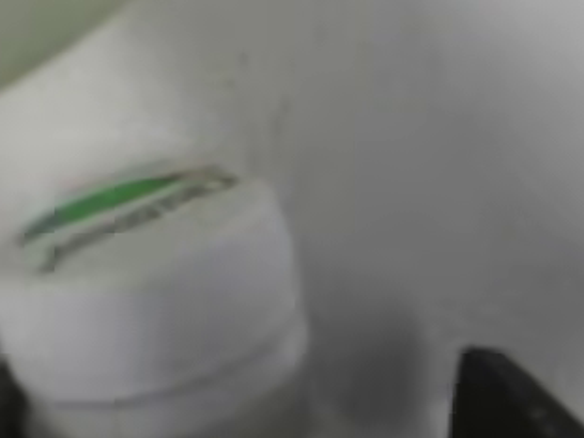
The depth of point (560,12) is 12.5 cm.
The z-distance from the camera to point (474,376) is 11.2 cm.
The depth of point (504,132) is 13.0 cm.
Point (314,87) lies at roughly 12.4 cm from the camera.
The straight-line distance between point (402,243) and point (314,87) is 2.6 cm.
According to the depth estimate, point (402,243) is 13.3 cm from the camera.
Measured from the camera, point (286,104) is 12.4 cm away.
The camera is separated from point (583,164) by 13.3 cm.
